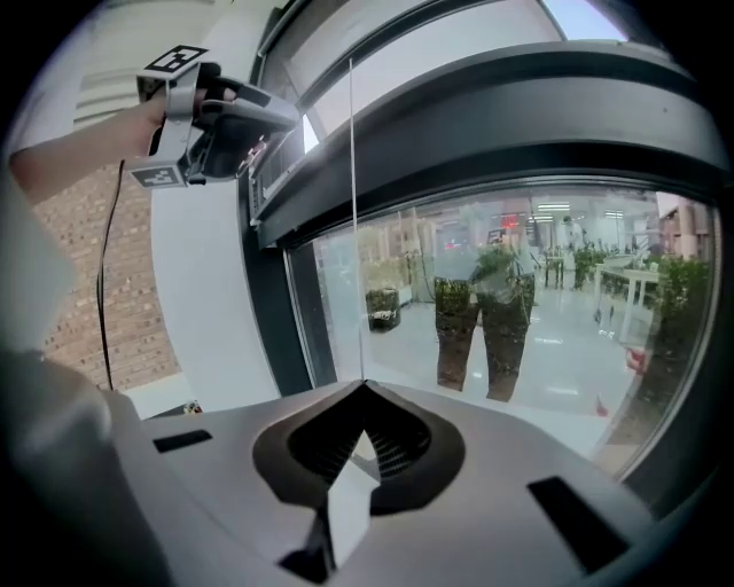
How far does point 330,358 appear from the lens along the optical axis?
577 millimetres

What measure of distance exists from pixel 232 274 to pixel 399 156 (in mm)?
507

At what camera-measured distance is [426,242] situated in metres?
0.27

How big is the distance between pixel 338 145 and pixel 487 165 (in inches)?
6.91

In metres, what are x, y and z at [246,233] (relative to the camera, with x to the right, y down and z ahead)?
(-0.342, -0.173, 0.423)

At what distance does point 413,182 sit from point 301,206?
0.19m

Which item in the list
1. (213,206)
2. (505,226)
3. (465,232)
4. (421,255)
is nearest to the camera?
(505,226)

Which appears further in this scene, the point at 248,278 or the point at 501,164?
the point at 248,278

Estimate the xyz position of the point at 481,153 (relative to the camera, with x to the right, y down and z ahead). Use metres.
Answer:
(0.092, -0.113, 0.101)

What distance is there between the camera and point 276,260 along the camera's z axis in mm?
491

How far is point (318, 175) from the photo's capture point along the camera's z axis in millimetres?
220

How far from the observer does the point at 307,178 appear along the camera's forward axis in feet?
0.77

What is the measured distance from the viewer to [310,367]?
1.918 ft

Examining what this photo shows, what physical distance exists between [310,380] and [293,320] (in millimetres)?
244

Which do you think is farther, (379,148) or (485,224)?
(485,224)

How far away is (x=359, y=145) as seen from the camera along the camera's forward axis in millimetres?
163

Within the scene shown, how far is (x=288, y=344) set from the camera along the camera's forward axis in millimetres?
539
